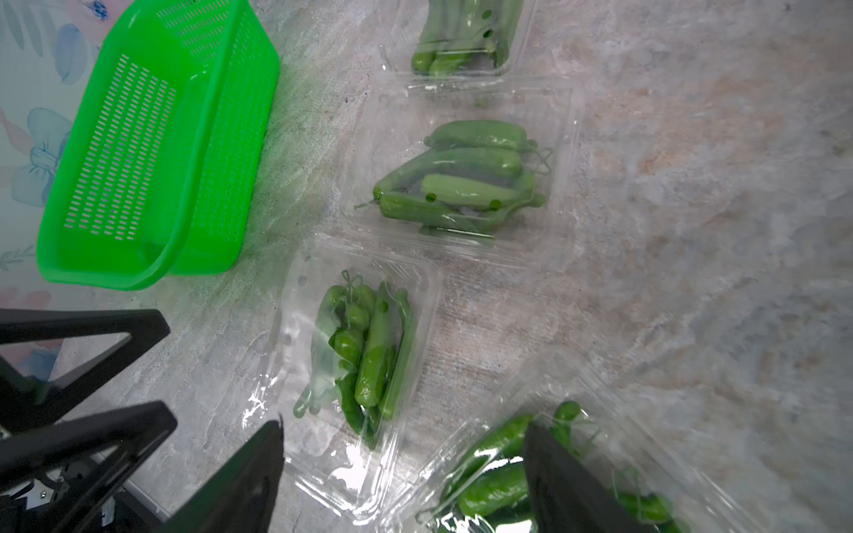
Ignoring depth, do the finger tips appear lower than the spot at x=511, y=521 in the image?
No.

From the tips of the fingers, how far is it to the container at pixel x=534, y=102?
295 millimetres in a straight line.

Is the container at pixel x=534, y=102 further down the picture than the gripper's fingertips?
No.

